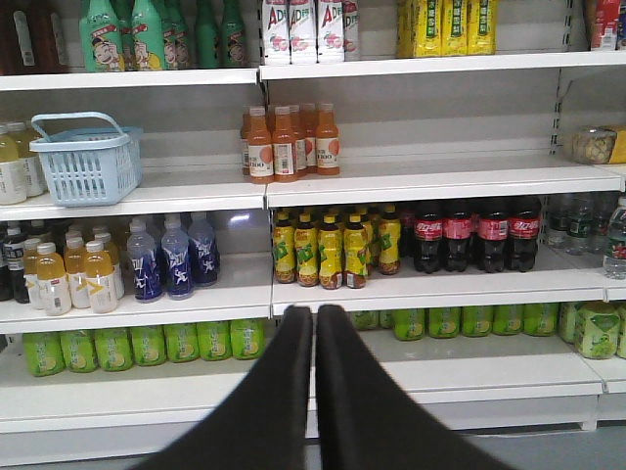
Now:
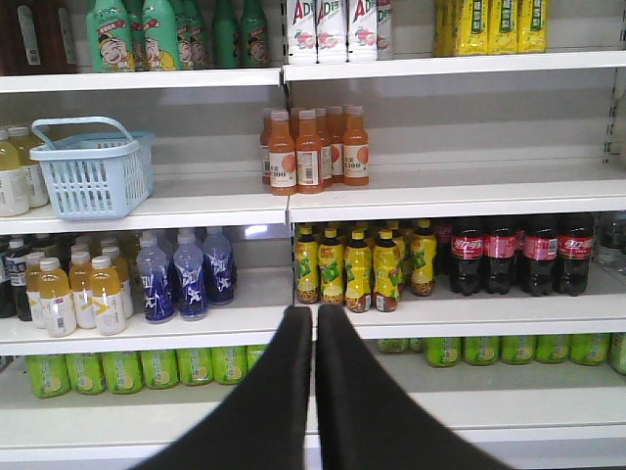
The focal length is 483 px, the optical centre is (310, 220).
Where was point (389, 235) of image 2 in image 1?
[358, 219]
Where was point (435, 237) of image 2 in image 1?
[400, 221]
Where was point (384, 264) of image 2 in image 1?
[354, 245]
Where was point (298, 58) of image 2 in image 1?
[273, 59]
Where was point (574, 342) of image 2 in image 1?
[526, 315]
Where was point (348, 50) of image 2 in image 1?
[318, 52]
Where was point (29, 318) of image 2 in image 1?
[27, 300]
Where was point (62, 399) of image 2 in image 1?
[57, 377]
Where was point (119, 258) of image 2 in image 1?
[111, 243]
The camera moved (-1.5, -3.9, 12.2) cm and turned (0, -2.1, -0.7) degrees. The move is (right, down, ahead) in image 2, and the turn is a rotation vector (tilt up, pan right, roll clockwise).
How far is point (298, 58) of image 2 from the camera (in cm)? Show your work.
In image 1: (273, 59)
Lens distortion: small
With the camera's turn undone = (273, 59) rotated by (0, 2.1, 0.7) degrees = (293, 59)
Shift in x = 293 − 298 = -5 px, too small to triangulate
Estimated depth ≈ 103.4 cm
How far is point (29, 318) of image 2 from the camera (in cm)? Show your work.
In image 1: (27, 300)
Lens distortion: small
With the camera's turn undone = (27, 300) rotated by (0, 2.1, 0.7) degrees = (49, 295)
Shift in y = 295 − 318 = -23 px
Pixels from centre = 295 − 220 = 75 px
Depth = (focal length × move down − pixels from centre × move ahead) ÷ shift = (483 × (-3.9) − 75 × 12.2) ÷ (-23) = (-1883.7 − 915) ÷ (-23) = -2798.7 ÷ (-23) = 121.7 cm
